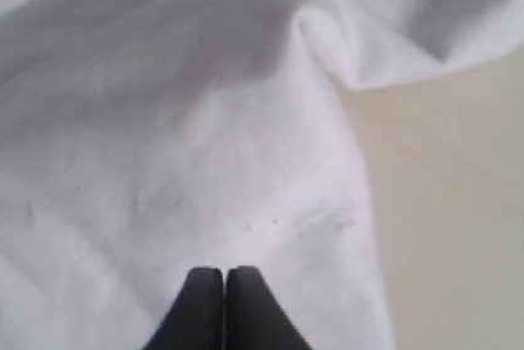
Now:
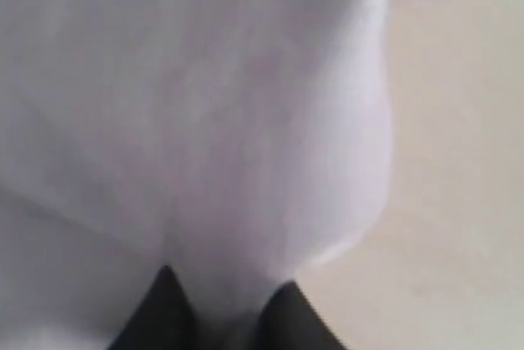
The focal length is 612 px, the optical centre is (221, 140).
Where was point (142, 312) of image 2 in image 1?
on the gripper
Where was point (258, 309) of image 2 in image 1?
on the gripper
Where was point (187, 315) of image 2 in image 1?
on the gripper
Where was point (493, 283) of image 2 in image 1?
out of view
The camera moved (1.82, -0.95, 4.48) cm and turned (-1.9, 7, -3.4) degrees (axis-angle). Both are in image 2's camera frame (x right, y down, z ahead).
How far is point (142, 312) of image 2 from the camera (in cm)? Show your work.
Match in image 1: it moves with the camera, so can't triangulate
Depth by eye ≈ 9.6 cm
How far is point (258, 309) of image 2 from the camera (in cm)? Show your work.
Match in image 1: it moves with the camera, so can't triangulate
Depth by eye ≈ 10.3 cm
